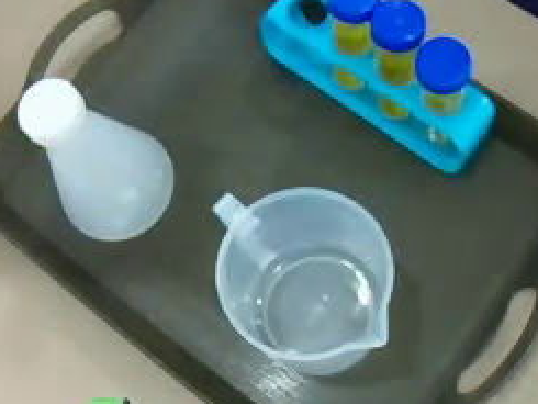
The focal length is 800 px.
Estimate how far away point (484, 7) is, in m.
0.610
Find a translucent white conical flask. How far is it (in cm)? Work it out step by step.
Location: (110, 170)
Opposite edges: (53, 176), (139, 132)
Span in the image = sqrt((139 - 53)**2 + (176 - 132)**2) = 97 px
Real span ~ 6.2 cm
Depth = focal length * real span / span in the image = 800 * 6.2 / 97 = 51.1 cm
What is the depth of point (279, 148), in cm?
57.2
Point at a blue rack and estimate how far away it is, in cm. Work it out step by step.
Location: (297, 36)
Opposite edges: (275, 7), (481, 144)
Span in the image = sqrt((481 - 275)**2 + (144 - 7)**2) = 247 px
Real span ~ 17.2 cm
Depth = focal length * real span / span in the image = 800 * 17.2 / 247 = 55.7 cm
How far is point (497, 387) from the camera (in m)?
0.474
